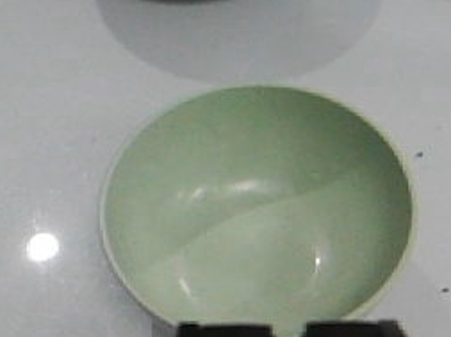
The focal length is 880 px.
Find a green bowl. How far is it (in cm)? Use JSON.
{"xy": [255, 207], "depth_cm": 44.4}
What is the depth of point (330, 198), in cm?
43.1
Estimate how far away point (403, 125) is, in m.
0.478
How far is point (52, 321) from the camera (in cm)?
40.2
